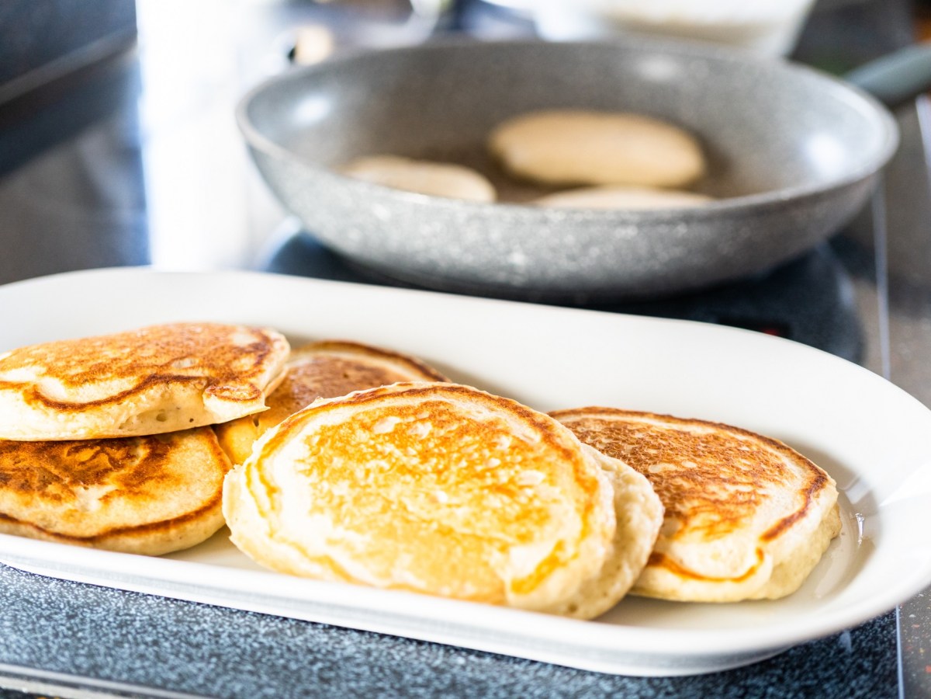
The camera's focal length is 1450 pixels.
**Question:** Let me know how far beyond the pancake located at 443,502 the point at 853,304 sits along the viewing direction.
Options: 32.9 centimetres | 11.0 centimetres | 56.7 centimetres | 19.0 centimetres
**Answer:** 19.0 centimetres

**Question:** Let me know how far beyond the point at 340,533 the point at 619,252 sits along the viewing direction.
Options: 11.8 centimetres | 6.0 centimetres
**Answer:** 11.8 centimetres

**Question:** Report the depth value at the point at 223,423.
Options: 44.3 centimetres | 9.4 centimetres | 20.4 centimetres
**Answer:** 44.3 centimetres

